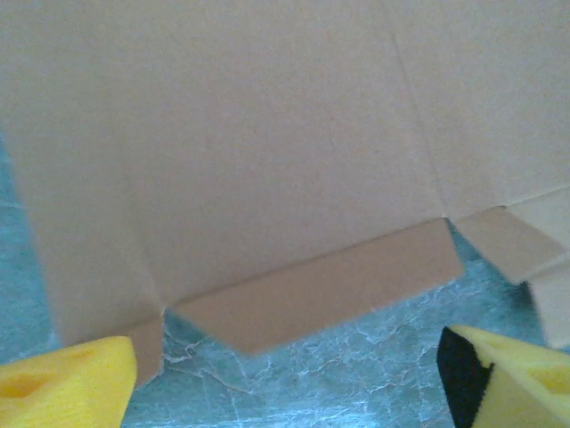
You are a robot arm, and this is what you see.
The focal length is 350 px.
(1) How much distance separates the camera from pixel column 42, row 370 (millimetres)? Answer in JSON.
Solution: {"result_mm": 68}
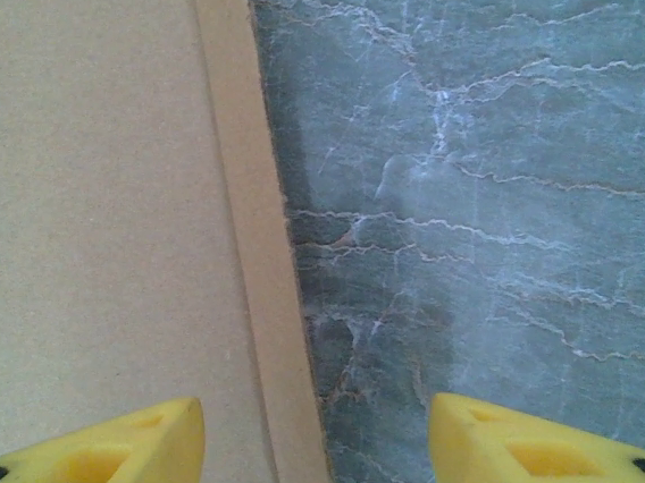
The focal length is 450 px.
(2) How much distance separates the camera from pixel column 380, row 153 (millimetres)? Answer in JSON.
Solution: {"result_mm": 135}
